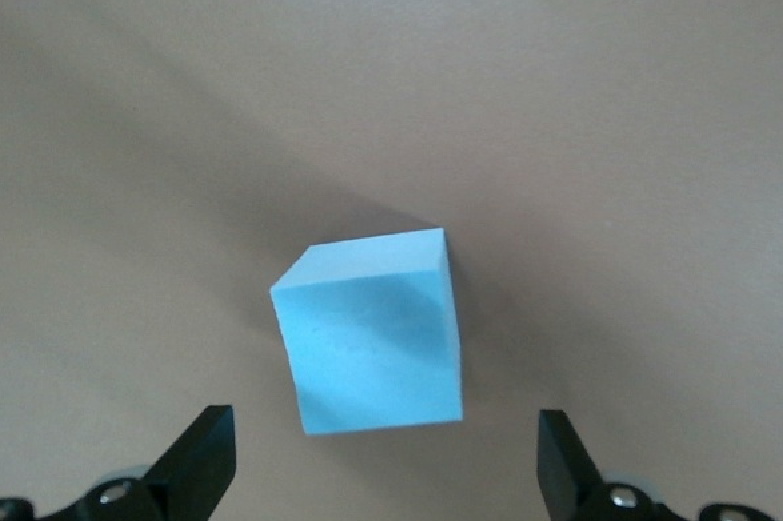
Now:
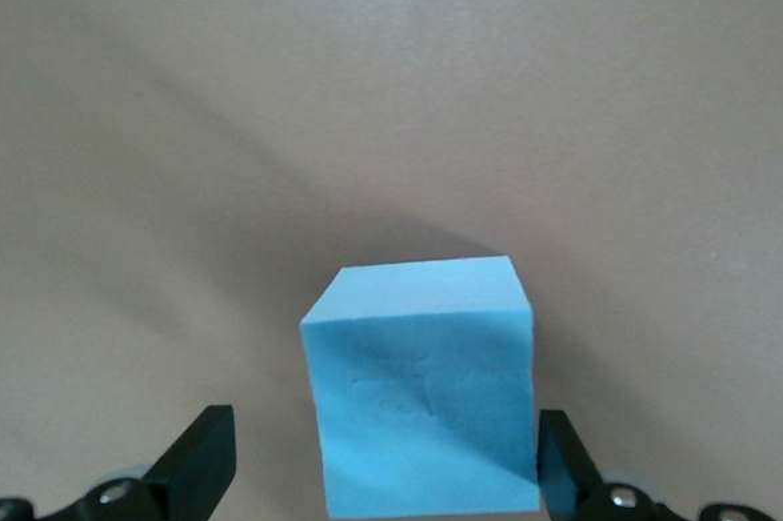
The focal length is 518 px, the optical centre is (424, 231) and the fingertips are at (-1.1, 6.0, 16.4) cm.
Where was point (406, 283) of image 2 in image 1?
[356, 254]
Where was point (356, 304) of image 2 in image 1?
[316, 272]
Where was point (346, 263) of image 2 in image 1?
[315, 237]
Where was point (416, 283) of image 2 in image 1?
[364, 254]
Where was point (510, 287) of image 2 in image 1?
[432, 253]
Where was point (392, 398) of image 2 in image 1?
[343, 342]
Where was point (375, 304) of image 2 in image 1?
[329, 272]
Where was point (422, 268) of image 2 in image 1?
[371, 242]
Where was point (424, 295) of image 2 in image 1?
[367, 262]
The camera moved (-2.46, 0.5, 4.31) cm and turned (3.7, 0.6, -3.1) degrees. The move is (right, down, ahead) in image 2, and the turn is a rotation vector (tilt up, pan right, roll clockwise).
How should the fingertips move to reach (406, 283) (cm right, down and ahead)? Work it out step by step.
Match in image 1: (356, 254)
Lens distortion: small
Corrected for the turn = (356, 254) rotated by (-3.7, -0.6, 3.1) degrees = (348, 284)
Shift in x = 348 - 406 = -58 px
Pixels from centre = 348 - 424 = -76 px
Depth = (focal length · move right - pixels from centre · move ahead) / shift = (518 · (-2.46) - (-76) · 4.31) / (-58) = (-1274.28 - (-327.56)) / (-58) = -946.72 / (-58) = 16.3 cm
Right of the camera = (x - centre x) · depth / focal length = (406 - 424) · 16.3 / 518 = -0.6 cm
Down from the camera = (y - centre y) · depth / focal length = (283 - 231) · 16.3 / 518 = 1.6 cm
From the fingertips = (right, down, depth) - fingertips = (-0.6, 1.6, 16.3) - (-1.1, 6.0, 16.4) = (0.5, -4.4, -0.1) cm
Is that point where the fingertips would close? no
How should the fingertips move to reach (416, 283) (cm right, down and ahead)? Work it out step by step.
Match in image 1: (364, 254)
Lens distortion: small
Corrected for the turn = (364, 254) rotated by (-3.7, -0.6, 3.1) degrees = (356, 284)
Shift in x = 356 - 416 = -60 px
Pixels from centre = 356 - 424 = -68 px
Depth = (focal length · move right - pixels from centre · move ahead) / shift = (518 · (-2.46) - (-68) · 4.31) / (-60) = (-1274.28 - (-293.08)) / (-60) = -981.2 / (-60) = 16.4 cm
Right of the camera = (x - centre x) · depth / focal length = (416 - 424) · 16.4 / 518 = -0.3 cm
Down from the camera = (y - centre y) · depth / focal length = (283 - 231) · 16.4 / 518 = 1.6 cm
From the fingertips = (right, down, depth) - fingertips = (-0.3, 1.6, 16.4) - (-1.1, 6.0, 16.4) = (0.8, -4.4, 0.0) cm
Is that point where the fingertips would close? no
